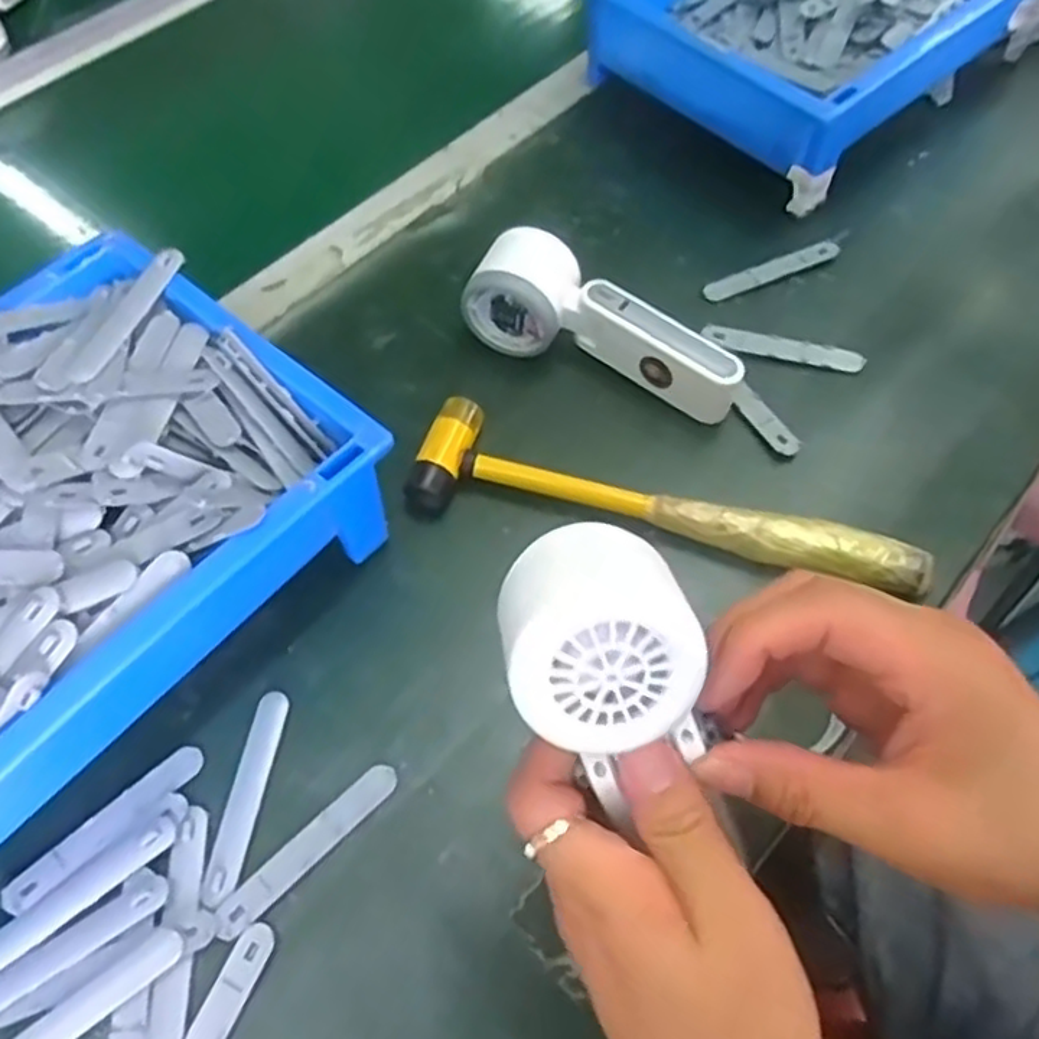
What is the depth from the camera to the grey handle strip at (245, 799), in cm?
38.8
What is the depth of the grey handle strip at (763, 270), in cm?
54.9
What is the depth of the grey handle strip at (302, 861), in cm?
37.5
